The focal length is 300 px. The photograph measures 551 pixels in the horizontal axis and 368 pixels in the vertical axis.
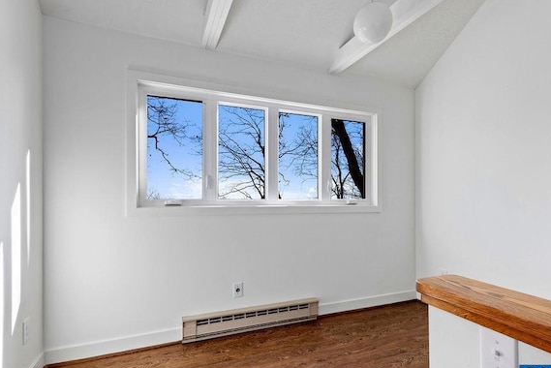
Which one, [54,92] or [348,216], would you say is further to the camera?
[348,216]

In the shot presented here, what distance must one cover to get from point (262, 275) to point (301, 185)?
945 mm

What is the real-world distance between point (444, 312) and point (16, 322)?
208 centimetres

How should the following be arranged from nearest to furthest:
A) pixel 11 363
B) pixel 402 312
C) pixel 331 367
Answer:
pixel 11 363
pixel 331 367
pixel 402 312

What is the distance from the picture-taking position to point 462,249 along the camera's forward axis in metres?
2.80

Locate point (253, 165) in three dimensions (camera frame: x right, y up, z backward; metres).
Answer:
(-0.20, 0.17, -2.77)

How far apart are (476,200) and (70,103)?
11.0 ft

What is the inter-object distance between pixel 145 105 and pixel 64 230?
1.09m

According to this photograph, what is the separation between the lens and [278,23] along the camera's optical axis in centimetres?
243

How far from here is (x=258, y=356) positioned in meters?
2.08

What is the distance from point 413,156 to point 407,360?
2.12m

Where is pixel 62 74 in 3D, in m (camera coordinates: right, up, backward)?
(-1.47, 0.76, -2.08)

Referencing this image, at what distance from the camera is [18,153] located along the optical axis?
1.65 meters

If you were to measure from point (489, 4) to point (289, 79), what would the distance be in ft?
5.88

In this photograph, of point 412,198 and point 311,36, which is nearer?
point 311,36

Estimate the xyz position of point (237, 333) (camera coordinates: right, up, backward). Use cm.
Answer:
(-31, -123, -242)

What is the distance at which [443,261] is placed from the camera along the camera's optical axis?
299 centimetres

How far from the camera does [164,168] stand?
2439 mm

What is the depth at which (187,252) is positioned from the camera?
237 centimetres

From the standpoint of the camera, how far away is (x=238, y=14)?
230cm

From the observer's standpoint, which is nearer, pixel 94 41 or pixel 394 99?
pixel 94 41

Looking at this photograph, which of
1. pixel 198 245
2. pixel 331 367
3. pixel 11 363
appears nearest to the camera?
pixel 11 363

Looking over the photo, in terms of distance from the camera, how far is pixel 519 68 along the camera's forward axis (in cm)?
234
